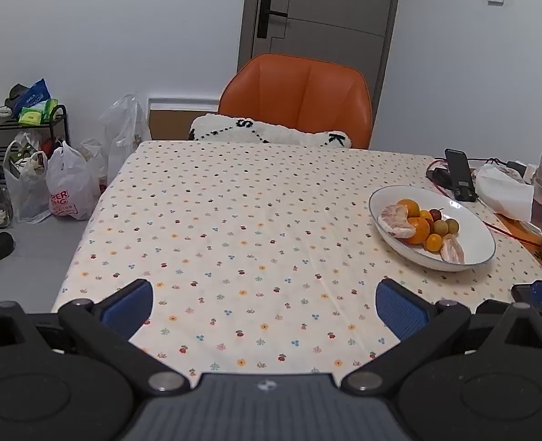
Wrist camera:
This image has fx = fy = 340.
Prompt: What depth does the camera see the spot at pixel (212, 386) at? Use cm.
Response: 5.9

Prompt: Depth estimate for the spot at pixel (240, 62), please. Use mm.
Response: 1700

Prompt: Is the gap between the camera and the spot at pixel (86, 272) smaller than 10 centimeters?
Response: Nope

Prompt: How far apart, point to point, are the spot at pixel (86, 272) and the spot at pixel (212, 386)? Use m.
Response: 0.340

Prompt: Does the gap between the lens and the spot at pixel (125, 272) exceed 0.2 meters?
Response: Yep

